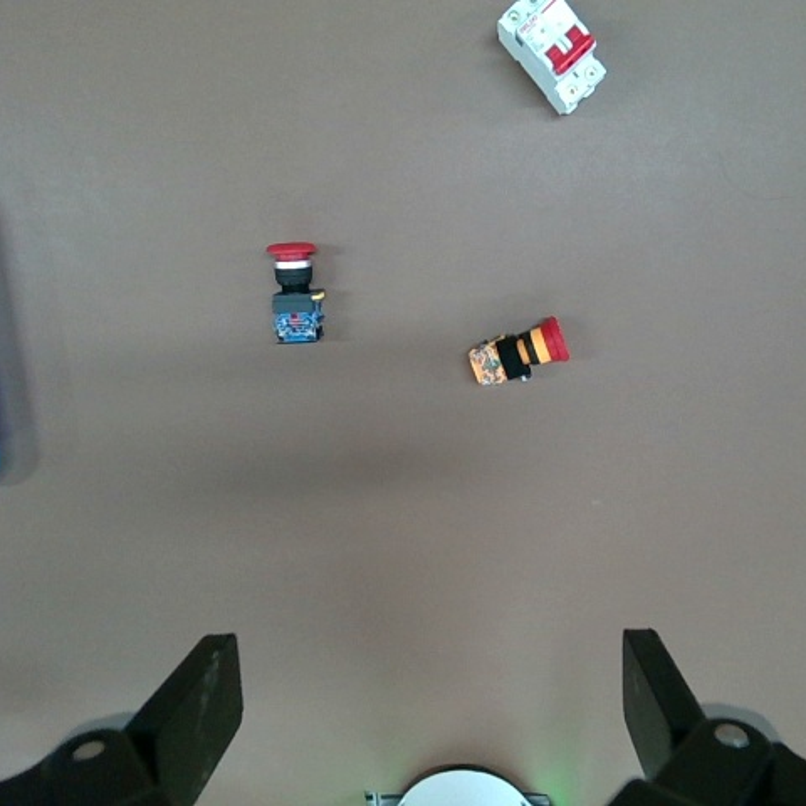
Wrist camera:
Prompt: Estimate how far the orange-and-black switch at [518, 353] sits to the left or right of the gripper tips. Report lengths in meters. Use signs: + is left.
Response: -0.050

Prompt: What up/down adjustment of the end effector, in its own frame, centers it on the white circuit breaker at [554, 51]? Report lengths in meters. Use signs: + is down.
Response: -0.263

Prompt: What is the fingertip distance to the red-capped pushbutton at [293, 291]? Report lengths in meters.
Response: 0.407

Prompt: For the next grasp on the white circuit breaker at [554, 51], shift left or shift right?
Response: right

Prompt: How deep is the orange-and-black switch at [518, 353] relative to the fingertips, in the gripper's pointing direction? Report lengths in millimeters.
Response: 368

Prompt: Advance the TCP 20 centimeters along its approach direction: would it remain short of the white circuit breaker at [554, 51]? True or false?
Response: True

